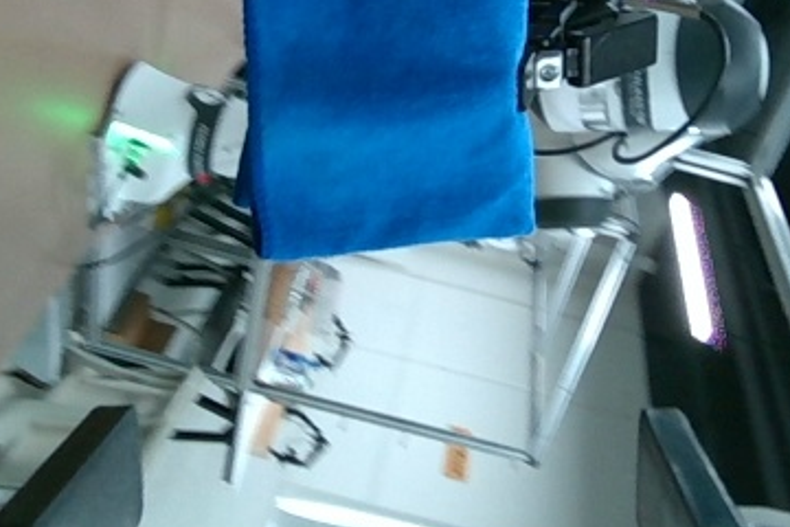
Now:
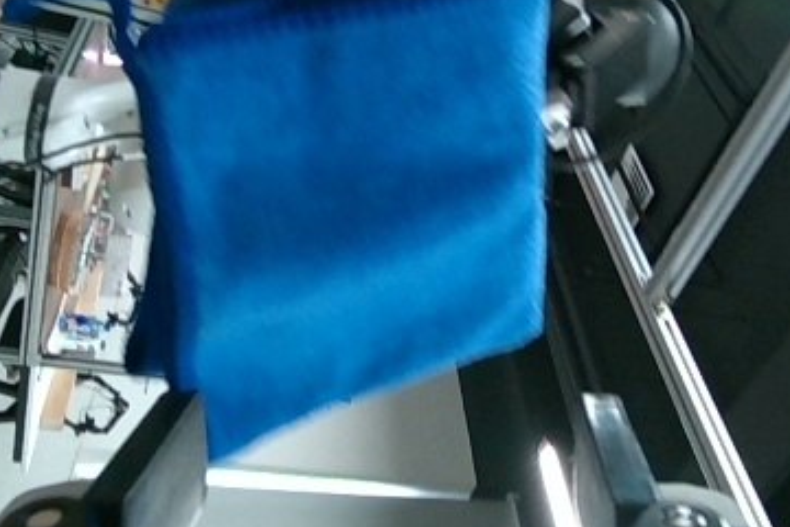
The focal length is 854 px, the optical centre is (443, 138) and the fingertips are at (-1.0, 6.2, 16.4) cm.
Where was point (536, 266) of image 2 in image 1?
[521, 171]
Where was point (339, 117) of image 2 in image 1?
[366, 24]
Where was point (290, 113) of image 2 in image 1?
[334, 15]
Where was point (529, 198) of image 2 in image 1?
[507, 109]
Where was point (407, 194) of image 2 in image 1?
[406, 80]
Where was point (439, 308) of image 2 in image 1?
[445, 190]
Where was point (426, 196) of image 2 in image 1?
[421, 85]
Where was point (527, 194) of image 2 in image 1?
[505, 105]
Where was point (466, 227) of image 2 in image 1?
[450, 113]
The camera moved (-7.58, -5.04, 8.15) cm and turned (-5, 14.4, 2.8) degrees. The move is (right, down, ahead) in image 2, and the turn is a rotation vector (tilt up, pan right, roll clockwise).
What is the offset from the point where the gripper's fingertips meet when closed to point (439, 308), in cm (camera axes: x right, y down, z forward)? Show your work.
Match in image 1: (445, 190)
Lens distortion: small
With the camera's turn undone = (445, 190) rotated by (5, -14.4, -2.8) degrees = (227, 121)
Parallax in x = 227 - 439 = -212 px
Pixels from centre = 227 - 443 = -216 px
Depth = (focal length × move right - pixels from centre × move ahead) / parallax = (854 × (-7.58) - (-216) × 8.15) / (-212) = (-6473.32 - (-1760.4)) / (-212) = -4712.92 / (-212) = 22.2 cm
Right of the camera = (x - centre x) × depth / focal length = (439 - 443) × 22.2 / 854 = -0.1 cm
Down from the camera = (y - centre y) × depth / focal length = (308 - 138) × 22.2 / 854 = 4.4 cm
Offset = (right, down, depth) - fingertips = (-0.1, 4.4, 22.2) - (-1.0, 6.2, 16.4) = (0.9, -1.8, 5.8) cm
Between the fingers? no
